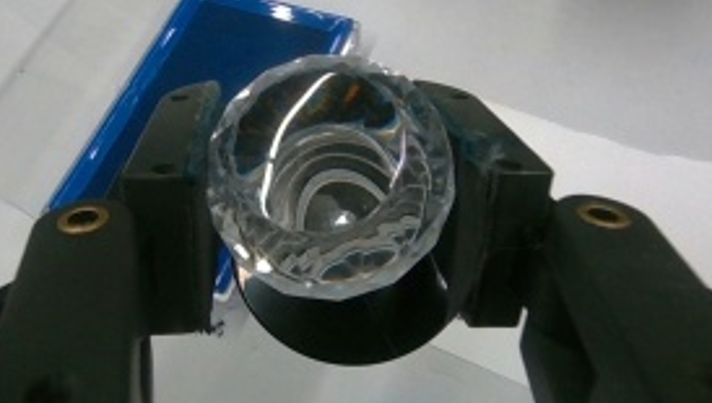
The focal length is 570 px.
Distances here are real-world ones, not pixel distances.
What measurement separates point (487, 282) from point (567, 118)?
174 mm

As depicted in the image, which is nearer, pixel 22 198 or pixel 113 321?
pixel 113 321

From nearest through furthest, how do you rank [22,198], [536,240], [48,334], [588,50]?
[48,334]
[536,240]
[22,198]
[588,50]

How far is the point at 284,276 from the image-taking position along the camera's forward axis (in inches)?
3.63

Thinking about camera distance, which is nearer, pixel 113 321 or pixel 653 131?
pixel 113 321

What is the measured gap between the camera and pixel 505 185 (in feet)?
0.278

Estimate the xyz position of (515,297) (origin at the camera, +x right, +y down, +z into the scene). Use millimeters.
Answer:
(25, 15, 94)

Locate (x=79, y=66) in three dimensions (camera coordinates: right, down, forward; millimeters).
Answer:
(-138, -67, 264)

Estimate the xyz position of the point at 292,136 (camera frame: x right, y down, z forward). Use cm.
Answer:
(-1.2, -1.2, 10.1)

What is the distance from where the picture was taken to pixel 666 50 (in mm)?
257

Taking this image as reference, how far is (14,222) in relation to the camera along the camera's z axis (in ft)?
0.758

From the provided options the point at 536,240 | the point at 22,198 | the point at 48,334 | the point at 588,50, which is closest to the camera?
the point at 48,334

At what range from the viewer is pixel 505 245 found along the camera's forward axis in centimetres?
8.9

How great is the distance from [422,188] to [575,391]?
0.036 metres

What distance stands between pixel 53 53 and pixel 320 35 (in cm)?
14.0

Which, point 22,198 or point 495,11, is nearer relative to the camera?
point 22,198

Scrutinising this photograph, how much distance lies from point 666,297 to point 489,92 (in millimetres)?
192

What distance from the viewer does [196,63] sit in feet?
0.801

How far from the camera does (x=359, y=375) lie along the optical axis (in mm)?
205

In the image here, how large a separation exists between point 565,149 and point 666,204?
0.041m

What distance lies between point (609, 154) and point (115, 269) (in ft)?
0.710

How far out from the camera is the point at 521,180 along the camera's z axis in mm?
85

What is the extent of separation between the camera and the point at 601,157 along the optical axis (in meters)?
0.238
